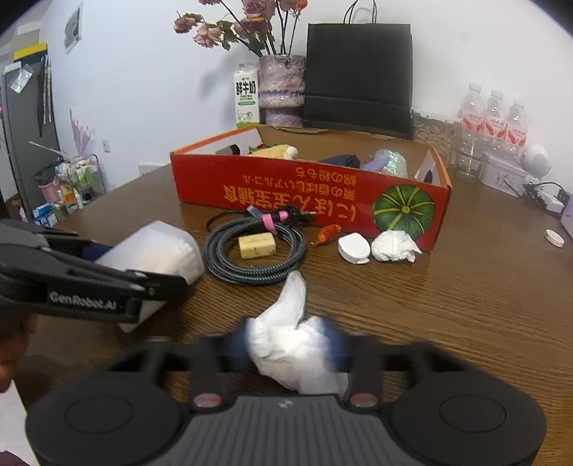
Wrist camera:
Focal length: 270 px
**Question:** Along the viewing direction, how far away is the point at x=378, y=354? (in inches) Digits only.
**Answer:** 3.1

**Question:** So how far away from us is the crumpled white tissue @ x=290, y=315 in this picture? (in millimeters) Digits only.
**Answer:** 139

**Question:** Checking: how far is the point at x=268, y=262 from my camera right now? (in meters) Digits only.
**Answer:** 0.236

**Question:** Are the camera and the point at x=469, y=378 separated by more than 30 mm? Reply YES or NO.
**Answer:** YES

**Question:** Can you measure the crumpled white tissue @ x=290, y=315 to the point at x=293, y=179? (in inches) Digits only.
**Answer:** 6.4

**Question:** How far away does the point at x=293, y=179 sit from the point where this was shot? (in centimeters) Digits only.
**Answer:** 25.9

